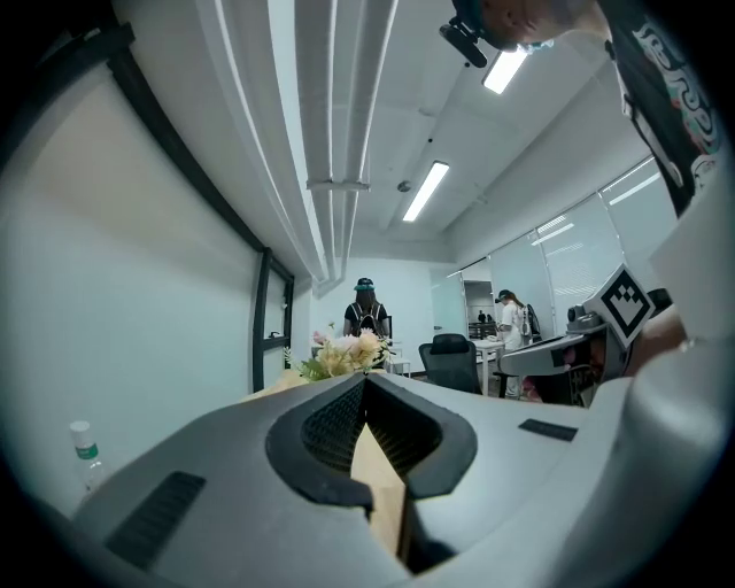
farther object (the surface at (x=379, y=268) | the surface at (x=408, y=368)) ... The surface at (x=379, y=268).
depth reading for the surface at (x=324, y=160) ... 0.9 m.
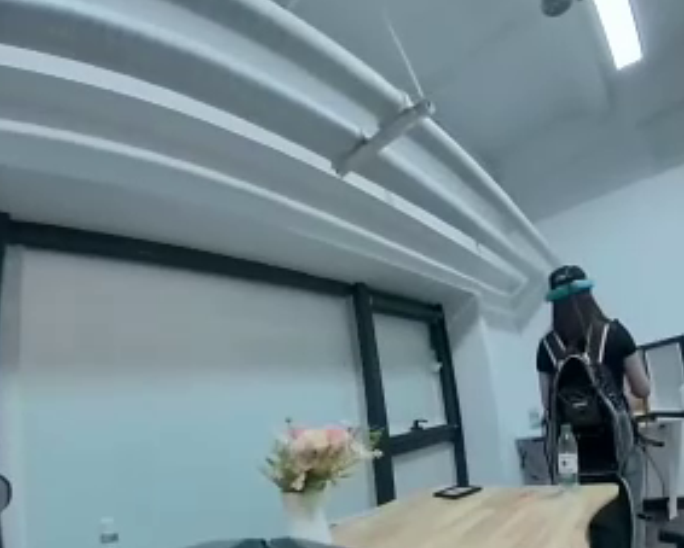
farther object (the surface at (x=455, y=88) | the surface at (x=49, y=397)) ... The surface at (x=455, y=88).
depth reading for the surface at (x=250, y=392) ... 1.4 m.
